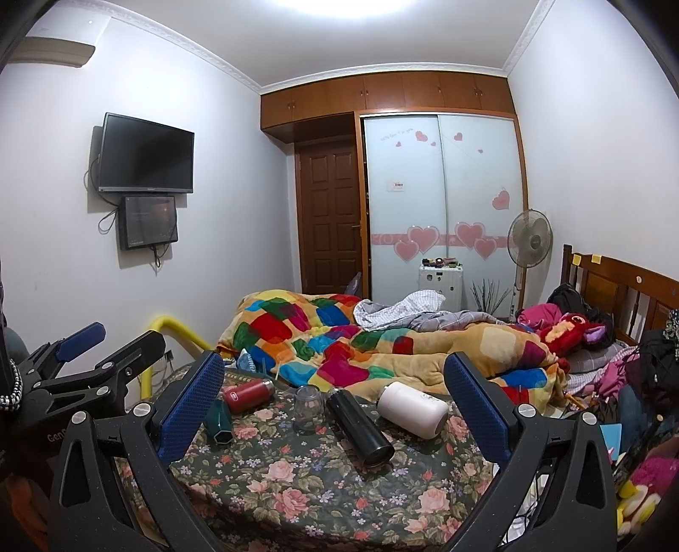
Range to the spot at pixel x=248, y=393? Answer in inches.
21.9 inches
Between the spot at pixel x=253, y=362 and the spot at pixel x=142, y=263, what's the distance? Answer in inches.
38.2 inches
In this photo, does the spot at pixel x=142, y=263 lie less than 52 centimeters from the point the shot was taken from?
No
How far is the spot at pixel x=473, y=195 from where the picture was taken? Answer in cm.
197.4 centimeters
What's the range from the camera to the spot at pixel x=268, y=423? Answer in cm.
51.9 centimeters
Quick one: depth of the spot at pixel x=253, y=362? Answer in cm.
88.2 centimeters
